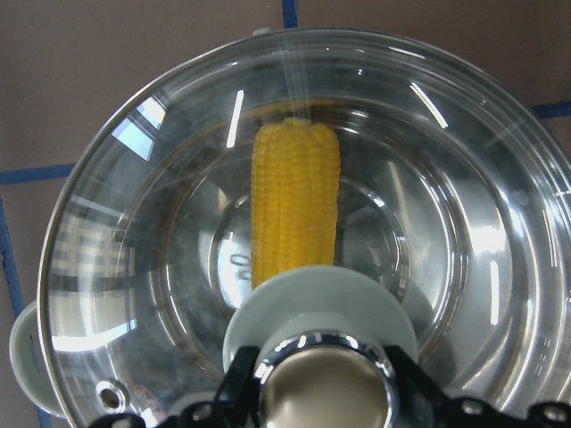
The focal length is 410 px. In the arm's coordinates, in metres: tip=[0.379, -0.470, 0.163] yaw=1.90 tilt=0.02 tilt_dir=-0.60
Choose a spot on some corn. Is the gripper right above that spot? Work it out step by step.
Corn: pixel (294, 205)
Spot straight below the gripper: (318, 366)
Error right in the picture ≈ -0.008 m
Error up in the picture ≈ 0.058 m
Picture right, in the arm's axes = (cos(yaw), sin(yaw)) = (cos(1.90), sin(1.90)) = (-0.323, 0.946)
Picture up, in the arm's axes = (-sin(yaw), cos(yaw)) = (-0.946, -0.323)
Move = error right × picture right + error up × picture up = -0.008 × (-0.323, 0.946) + 0.058 × (-0.946, -0.323) = (-0.052, -0.026) m
Target = tip + move = (0.379, -0.470) + (-0.052, -0.026) = (0.327, -0.496) m
Length of the move = √((-0.052)² + (-0.026)²) = 0.058 m
Lined up (within 0.02 m)? 0.058 ≥ 0.02, so no
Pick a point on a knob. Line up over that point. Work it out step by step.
Knob: pixel (323, 385)
Spot straight below the gripper: (318, 366)
Error right in the picture ≈ 0.000 m
Error up in the picture ≈ 0.009 m, ignoring height (the point only appears below the landing spot because of the viewpoint)
Picture right, in the arm's axes = (cos(yaw), sin(yaw)) = (cos(1.90), sin(1.90)) = (-0.323, 0.946)
Picture up, in the arm's axes = (-sin(yaw), cos(yaw)) = (-0.946, -0.323)
Move = error right × picture right + error up × picture up = 0.000 × (-0.323, 0.946) + 0.009 × (-0.946, -0.323) = (-0.009, -0.003) m
Target = tip + move = (0.379, -0.470) + (-0.009, -0.003) = (0.370, -0.473) m
Length of the move = √((-0.009)² + (-0.003)²) = 0.009 m
Lined up before the move (within 0.02 m)? 0.009 < 0.02, so yes
